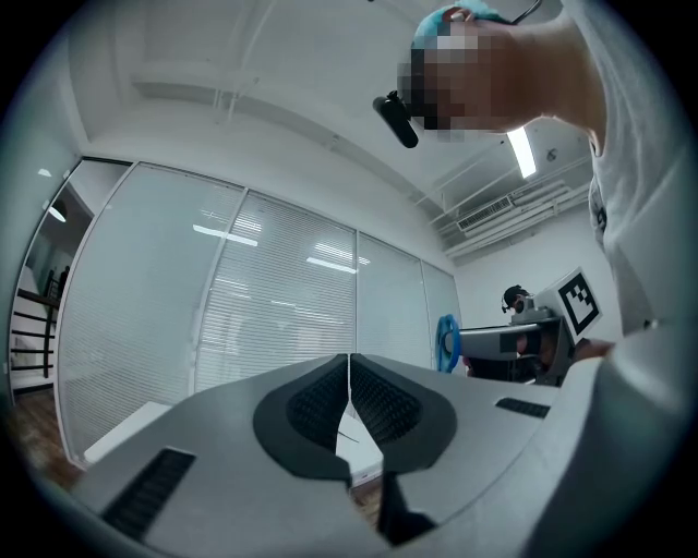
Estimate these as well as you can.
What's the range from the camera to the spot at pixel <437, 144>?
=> The camera is 162.6 cm from the spot at pixel <437, 144>.
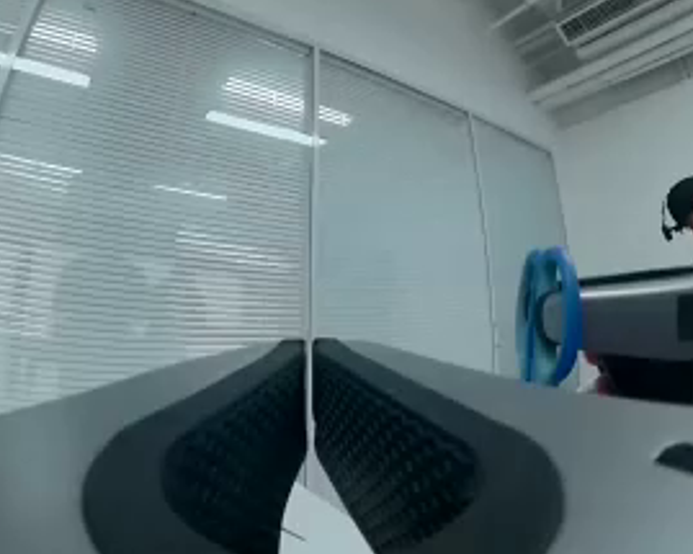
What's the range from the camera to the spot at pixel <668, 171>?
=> The camera is 240.3 cm from the spot at pixel <668, 171>.
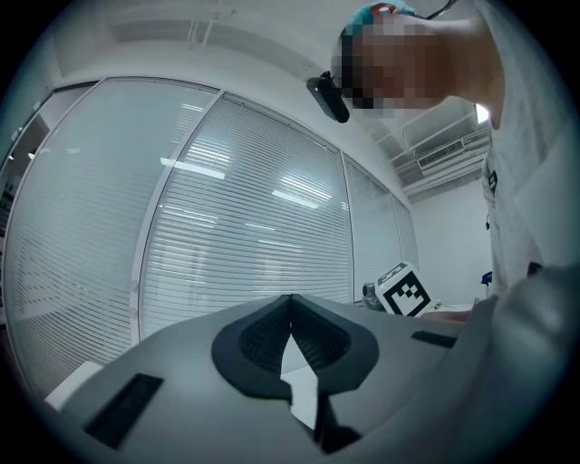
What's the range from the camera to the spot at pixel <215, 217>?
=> The camera is 51.1 cm from the spot at pixel <215, 217>.
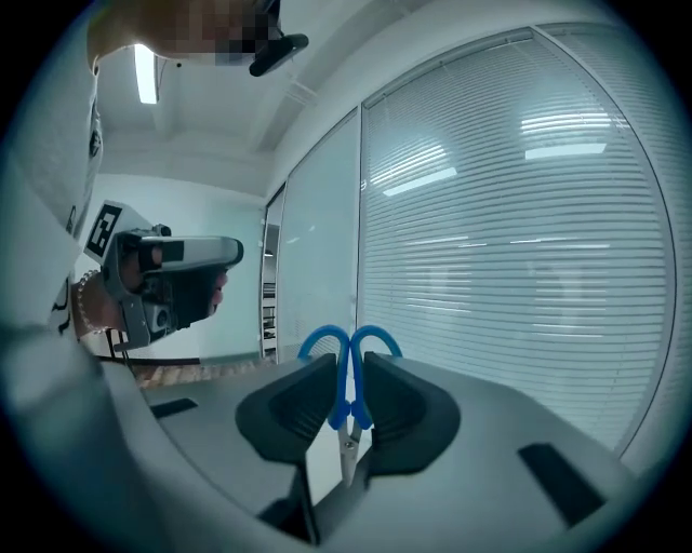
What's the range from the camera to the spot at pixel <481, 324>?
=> The camera is 36.1 cm from the spot at pixel <481, 324>.
